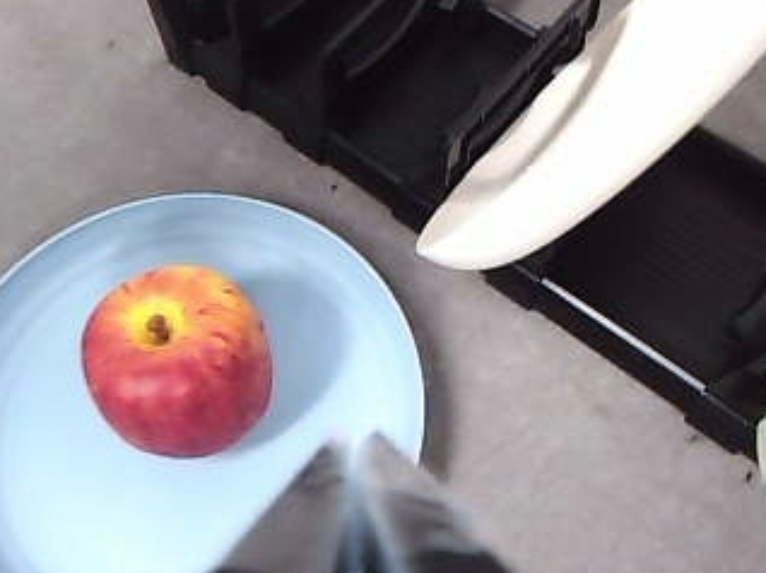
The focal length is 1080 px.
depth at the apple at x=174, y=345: 15.3in.
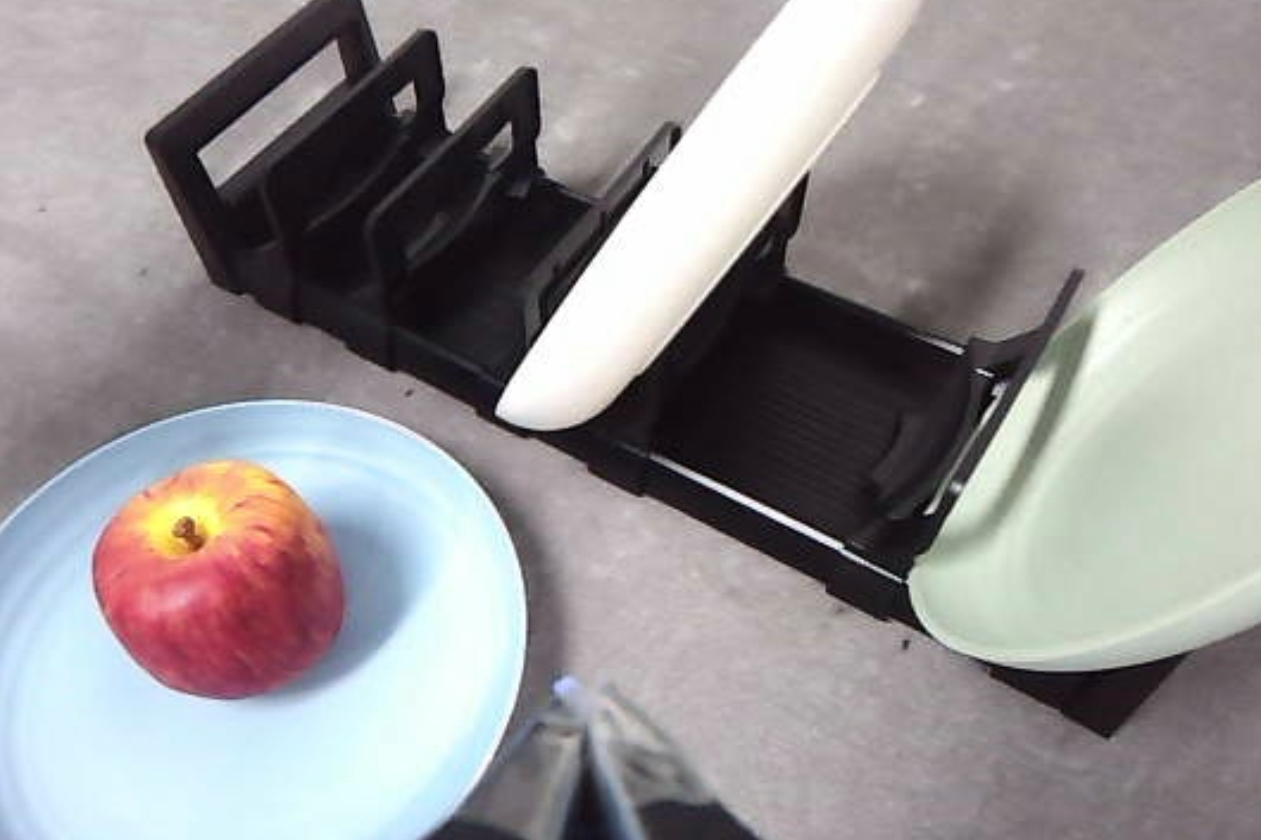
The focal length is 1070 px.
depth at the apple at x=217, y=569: 12.2in.
